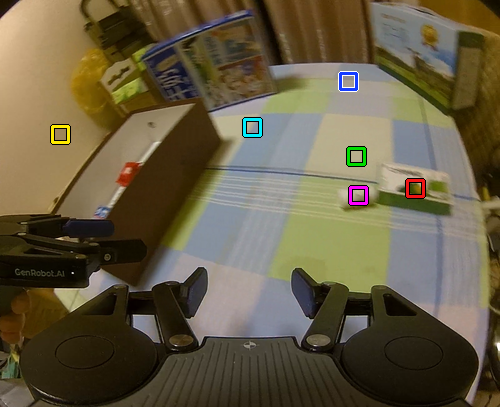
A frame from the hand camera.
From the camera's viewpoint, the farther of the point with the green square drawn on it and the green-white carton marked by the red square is the point with the green square drawn on it.
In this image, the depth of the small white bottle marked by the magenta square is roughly 29cm.
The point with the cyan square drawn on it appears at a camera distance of 48cm.
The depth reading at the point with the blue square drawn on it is 48cm.
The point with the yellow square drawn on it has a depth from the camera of 119cm.
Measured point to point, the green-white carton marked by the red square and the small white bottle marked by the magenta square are 9cm apart.
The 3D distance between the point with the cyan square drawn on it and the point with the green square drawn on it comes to 23cm.
